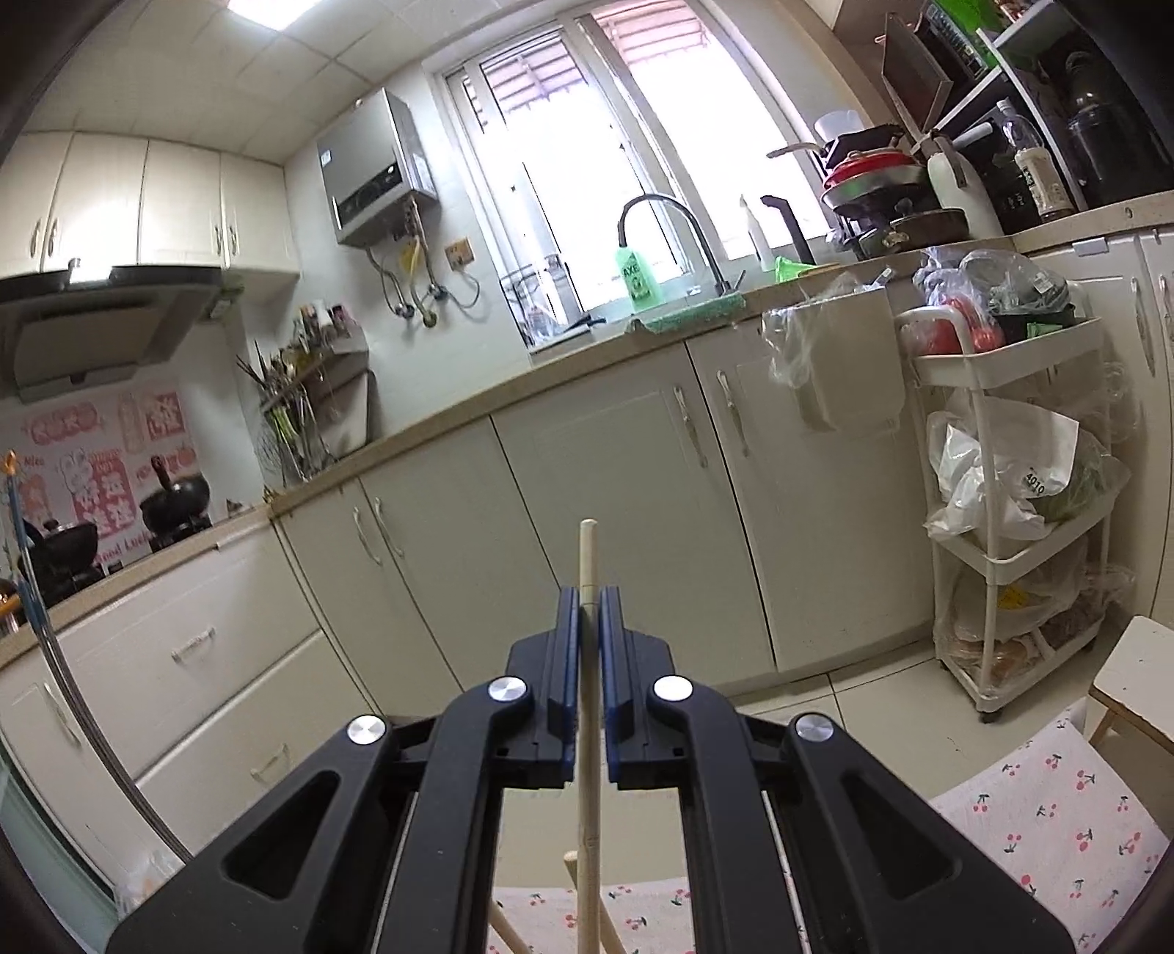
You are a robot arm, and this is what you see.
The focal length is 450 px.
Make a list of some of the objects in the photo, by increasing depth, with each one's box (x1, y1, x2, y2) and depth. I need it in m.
- silver water heater: [317, 88, 438, 247]; 1.067 m
- green soap bottle: [615, 247, 665, 312]; 1.216 m

